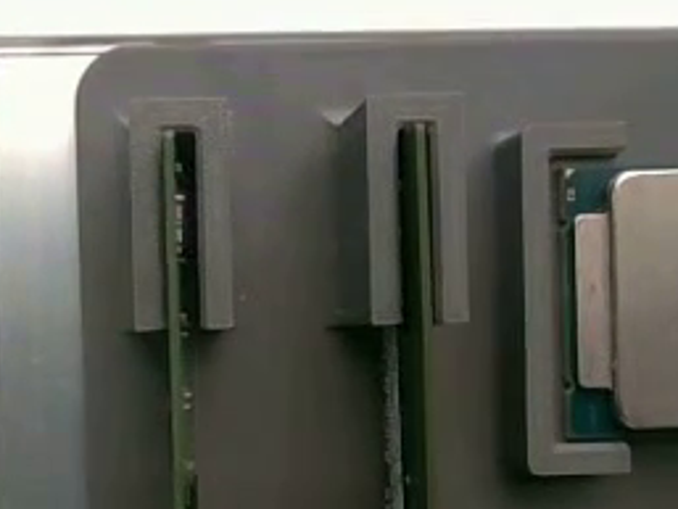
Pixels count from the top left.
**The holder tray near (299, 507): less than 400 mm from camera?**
Yes.

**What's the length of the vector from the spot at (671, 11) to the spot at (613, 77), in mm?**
22 mm.

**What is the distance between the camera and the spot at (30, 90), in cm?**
18.2 cm.

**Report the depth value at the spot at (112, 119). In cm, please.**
18.0 cm.

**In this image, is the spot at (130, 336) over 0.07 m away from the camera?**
Yes.

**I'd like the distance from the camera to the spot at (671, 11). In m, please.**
0.210 m.

